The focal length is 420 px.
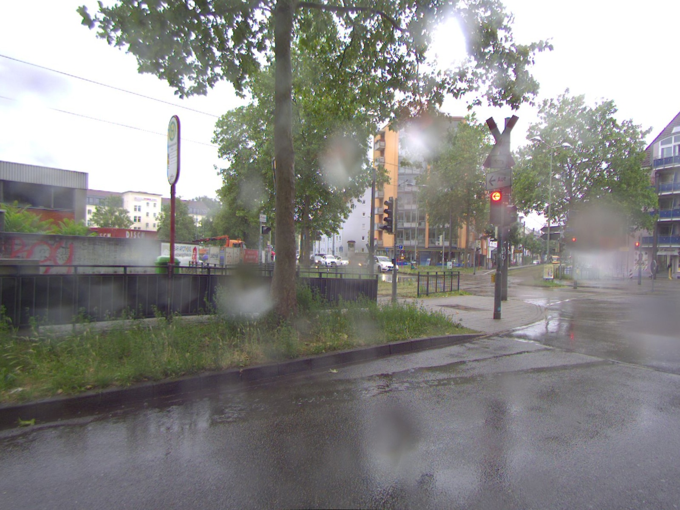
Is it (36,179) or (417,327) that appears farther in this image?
(36,179)

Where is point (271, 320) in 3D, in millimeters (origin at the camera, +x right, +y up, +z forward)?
(-1104, -1019, 6762)

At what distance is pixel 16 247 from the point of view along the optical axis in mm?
14222

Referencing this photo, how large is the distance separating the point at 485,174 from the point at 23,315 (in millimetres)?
10137

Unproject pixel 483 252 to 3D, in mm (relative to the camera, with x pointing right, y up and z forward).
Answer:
(3715, 70, 10843)

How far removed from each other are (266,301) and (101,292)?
2.59m

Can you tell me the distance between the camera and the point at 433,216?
55540mm

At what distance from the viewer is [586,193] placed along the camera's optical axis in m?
34.9

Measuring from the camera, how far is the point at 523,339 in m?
7.79

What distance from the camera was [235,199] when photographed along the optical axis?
31536 mm

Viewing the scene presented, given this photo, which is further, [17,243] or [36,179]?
[36,179]

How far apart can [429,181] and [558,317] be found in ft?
83.8

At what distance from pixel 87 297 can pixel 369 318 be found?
188 inches

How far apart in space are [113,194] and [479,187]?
2202 inches

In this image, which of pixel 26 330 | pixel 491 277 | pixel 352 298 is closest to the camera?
pixel 26 330

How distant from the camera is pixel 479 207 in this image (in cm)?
1079

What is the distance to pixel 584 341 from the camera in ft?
24.6

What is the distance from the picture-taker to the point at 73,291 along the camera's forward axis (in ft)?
20.8

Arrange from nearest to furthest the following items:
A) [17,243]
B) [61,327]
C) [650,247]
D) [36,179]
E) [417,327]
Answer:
1. [61,327]
2. [417,327]
3. [17,243]
4. [36,179]
5. [650,247]

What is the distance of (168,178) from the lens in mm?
7380

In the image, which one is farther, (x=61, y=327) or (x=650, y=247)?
(x=650, y=247)

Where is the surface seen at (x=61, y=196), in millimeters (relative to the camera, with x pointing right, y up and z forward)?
(-15323, 3119, 22934)

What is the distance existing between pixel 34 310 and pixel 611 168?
42.6m
